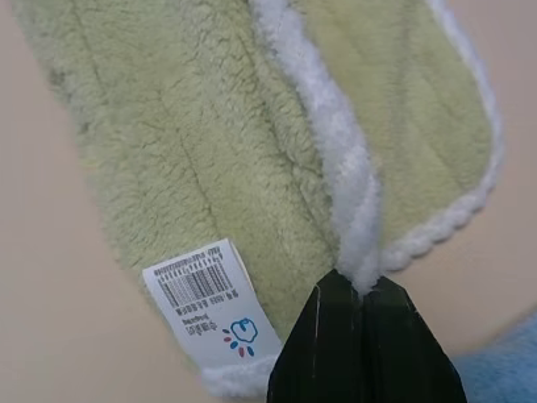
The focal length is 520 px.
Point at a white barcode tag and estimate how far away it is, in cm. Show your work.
Pixel: (211, 306)
Edges: (185, 254), (237, 364)
Size in pixels = sqrt((237 - 185)**2 + (364 - 254)**2) = 122 px
Actual size ~ 3.3 cm
Depth = focal length * actual size / size in pixels = 520 * 3.3 / 122 = 14.1 cm
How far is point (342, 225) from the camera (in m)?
0.12
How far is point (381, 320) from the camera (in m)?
0.10
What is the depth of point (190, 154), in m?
0.14
